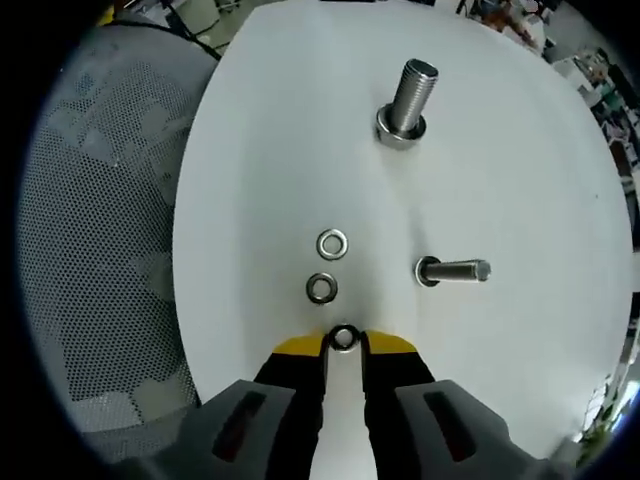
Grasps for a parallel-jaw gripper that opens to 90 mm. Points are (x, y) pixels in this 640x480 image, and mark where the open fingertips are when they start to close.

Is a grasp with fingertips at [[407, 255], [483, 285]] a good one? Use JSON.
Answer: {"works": true}

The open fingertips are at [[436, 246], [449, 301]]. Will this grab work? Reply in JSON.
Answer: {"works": true}

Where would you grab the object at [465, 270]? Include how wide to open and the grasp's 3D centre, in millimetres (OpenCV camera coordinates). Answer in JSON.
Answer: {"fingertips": [[445, 250], [451, 293]], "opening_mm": 24, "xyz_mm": [61, 17, 99]}

